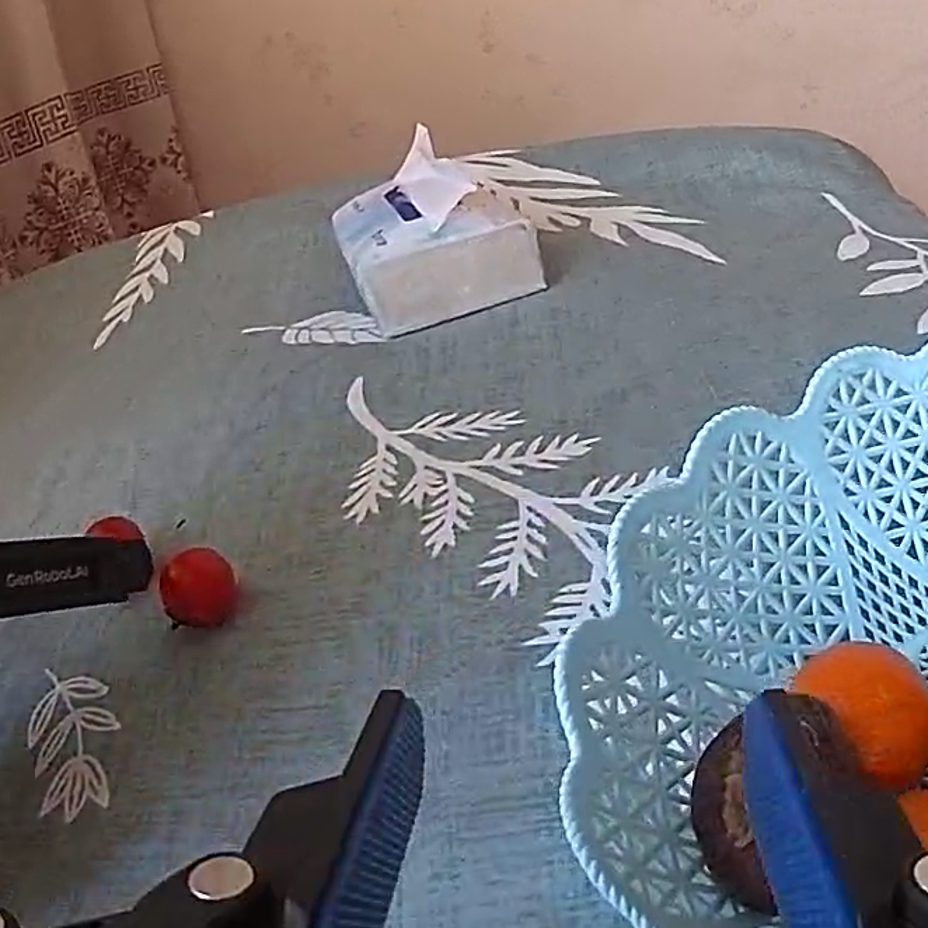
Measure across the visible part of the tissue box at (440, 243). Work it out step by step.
Physical size ~ 8.9 cm
Edges: (352, 273), (522, 217)
Size in pixels = sqrt((522 - 352)**2 + (273 - 217)**2) = 179 px
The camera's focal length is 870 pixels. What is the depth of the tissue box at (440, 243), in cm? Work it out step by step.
Depth = focal length * physical size / size in pixels = 870 * 8.9 / 179 = 43.3 cm
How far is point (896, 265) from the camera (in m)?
0.402
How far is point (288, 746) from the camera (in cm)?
22.7
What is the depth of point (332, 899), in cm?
7.6
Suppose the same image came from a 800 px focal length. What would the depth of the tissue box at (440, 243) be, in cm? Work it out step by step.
Depth = focal length * physical size / size in pixels = 800 * 8.9 / 179 = 39.8 cm
